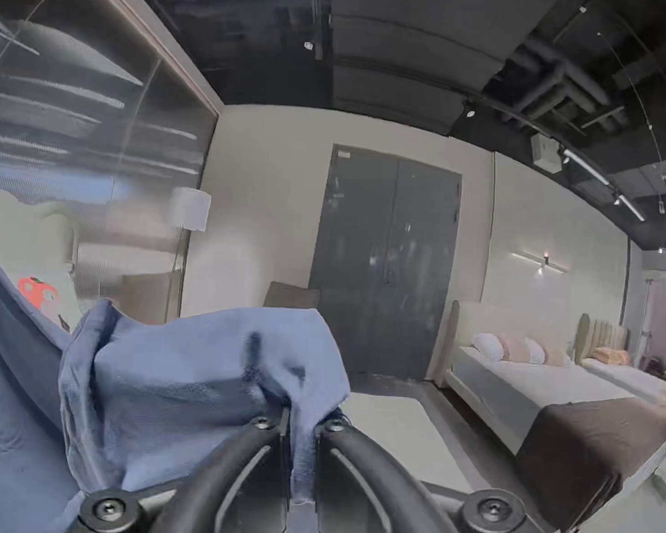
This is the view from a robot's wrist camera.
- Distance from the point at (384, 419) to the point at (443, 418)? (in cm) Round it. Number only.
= 141
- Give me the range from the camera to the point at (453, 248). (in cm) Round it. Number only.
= 261
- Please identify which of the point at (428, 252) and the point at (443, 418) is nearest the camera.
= point at (443, 418)
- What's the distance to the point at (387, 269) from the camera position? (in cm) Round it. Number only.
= 258
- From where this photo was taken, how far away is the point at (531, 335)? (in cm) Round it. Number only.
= 231
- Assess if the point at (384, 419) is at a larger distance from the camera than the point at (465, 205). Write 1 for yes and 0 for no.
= 0
